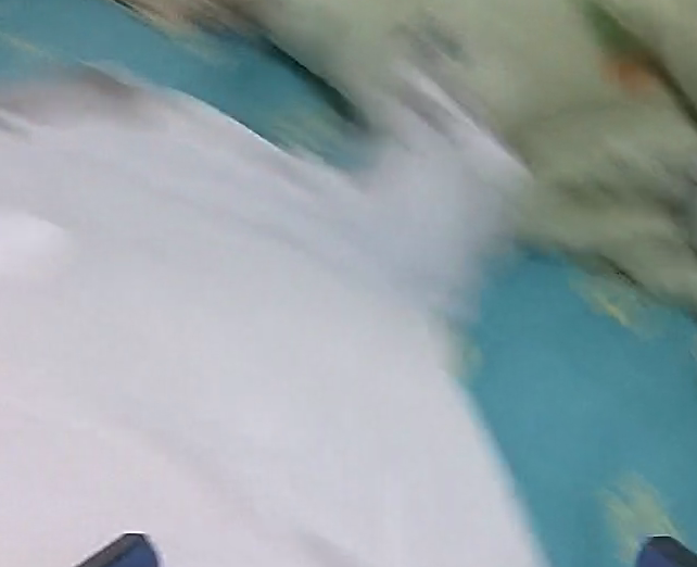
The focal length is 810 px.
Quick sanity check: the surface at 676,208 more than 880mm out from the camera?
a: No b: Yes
a

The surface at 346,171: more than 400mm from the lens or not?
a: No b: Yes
b

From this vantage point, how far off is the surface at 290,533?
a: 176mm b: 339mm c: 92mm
b

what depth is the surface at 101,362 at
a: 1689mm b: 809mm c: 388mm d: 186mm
c

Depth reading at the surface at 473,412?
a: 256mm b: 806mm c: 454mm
c

